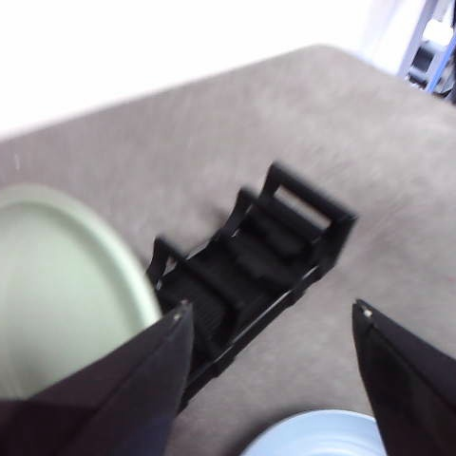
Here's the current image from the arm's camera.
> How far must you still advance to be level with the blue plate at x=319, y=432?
Ignoring sideways offset, the blue plate is ahead of the fingertips along the gripper's axis by 15.7 cm.
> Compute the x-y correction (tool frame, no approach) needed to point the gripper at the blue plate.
In the wrist camera view, aligning the jaws with the blue plate takes a move of 3.8 cm right and 20.7 cm down.
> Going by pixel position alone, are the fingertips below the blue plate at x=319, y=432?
No.
